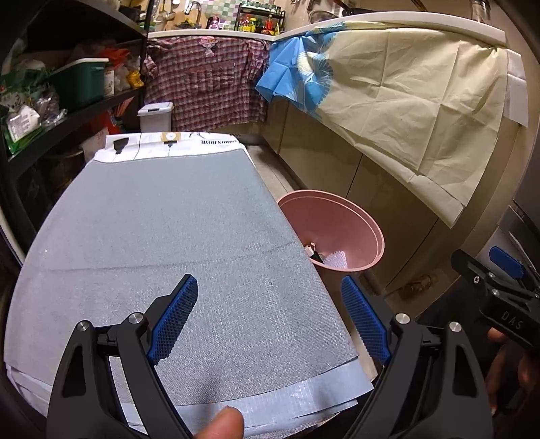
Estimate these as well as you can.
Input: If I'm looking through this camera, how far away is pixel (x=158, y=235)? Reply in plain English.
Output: Along the camera's viewing axis, pixel (x=158, y=235) is 27 centimeters out.
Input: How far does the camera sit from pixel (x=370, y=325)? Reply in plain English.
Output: In camera coordinates, pixel (x=370, y=325) has a depth of 7 centimeters.
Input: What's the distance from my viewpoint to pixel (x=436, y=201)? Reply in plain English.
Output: The distance from the camera to pixel (x=436, y=201) is 30 centimeters.
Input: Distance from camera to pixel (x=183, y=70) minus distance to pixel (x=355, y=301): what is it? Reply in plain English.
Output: Subtracting the depth of pixel (x=355, y=301) from that of pixel (x=183, y=70) gives 83 centimeters.
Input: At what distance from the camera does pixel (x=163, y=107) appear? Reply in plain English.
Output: The camera sees pixel (x=163, y=107) at a depth of 90 centimeters.
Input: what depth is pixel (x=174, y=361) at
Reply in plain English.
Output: The depth at pixel (x=174, y=361) is 15 centimeters.
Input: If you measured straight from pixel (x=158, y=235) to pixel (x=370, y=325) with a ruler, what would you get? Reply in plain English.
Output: The distance from pixel (x=158, y=235) to pixel (x=370, y=325) is 28 centimeters.
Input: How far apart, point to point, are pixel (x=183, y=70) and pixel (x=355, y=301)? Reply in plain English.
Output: Measured in 3D, the distance from pixel (x=183, y=70) to pixel (x=355, y=301) is 138 centimeters.
